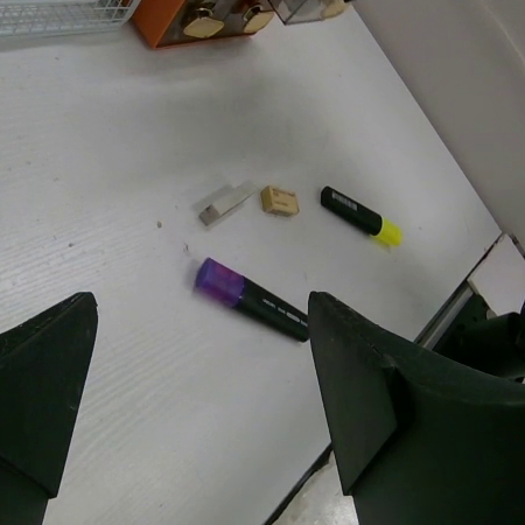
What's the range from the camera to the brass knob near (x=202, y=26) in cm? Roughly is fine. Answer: That's 41cm.
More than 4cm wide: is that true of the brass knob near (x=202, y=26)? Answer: no
